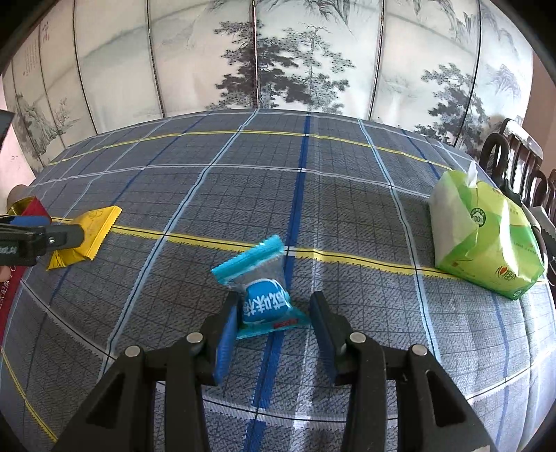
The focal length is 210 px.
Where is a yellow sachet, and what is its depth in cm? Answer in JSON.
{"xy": [97, 222], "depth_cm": 15.8}
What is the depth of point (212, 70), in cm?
64.0
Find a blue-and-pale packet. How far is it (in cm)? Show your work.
Pixel: (255, 272)
Opposite edges: (245, 251), (271, 331)
Size in pixels = √((271 - 245)² + (331 - 251)²) = 84 px
Physical size ≈ 4.6 cm
Distance from the camera = focal length · physical size / size in pixels = 210 · 4.6 / 84 = 11.5 cm
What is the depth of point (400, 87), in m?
0.609
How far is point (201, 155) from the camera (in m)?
0.251
